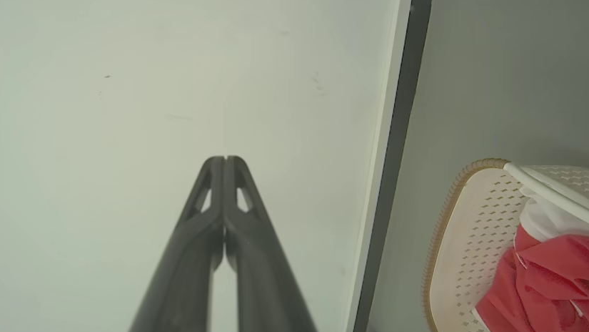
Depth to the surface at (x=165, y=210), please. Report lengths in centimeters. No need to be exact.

70

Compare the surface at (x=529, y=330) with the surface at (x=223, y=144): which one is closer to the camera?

surface at (x=529, y=330)

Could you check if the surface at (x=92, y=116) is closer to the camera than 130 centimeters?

Yes.

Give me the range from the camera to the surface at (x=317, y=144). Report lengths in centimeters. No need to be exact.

72

